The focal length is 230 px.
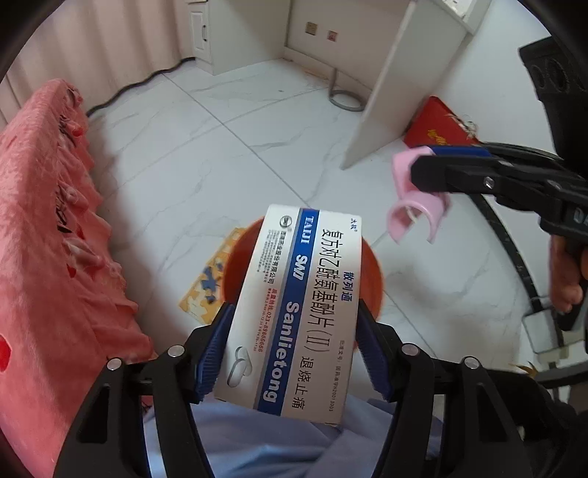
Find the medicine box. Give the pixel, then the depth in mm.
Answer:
(297, 313), 99 mm

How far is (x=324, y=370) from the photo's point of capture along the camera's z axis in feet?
0.278

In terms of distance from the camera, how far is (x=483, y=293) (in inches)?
27.39

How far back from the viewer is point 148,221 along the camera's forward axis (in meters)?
0.653

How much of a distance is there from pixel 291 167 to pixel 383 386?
80.9 cm

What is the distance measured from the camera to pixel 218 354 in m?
0.084

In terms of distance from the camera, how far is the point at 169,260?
0.620 m

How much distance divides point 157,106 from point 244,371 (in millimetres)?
1357

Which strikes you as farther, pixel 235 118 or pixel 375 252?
pixel 235 118

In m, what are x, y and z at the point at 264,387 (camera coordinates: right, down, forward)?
(-0.011, 0.055, 0.081)

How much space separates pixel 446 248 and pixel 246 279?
901 mm

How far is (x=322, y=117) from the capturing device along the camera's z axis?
919 mm

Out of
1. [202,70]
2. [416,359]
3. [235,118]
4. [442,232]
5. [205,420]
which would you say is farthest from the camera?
[202,70]

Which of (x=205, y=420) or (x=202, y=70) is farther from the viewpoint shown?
(x=202, y=70)

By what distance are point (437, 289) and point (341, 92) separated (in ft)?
3.638

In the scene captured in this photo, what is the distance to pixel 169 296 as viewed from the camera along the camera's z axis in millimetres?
584

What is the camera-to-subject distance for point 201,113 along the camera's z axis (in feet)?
2.817

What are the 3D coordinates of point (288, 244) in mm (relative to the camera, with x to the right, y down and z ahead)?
(-2, -4, 116)
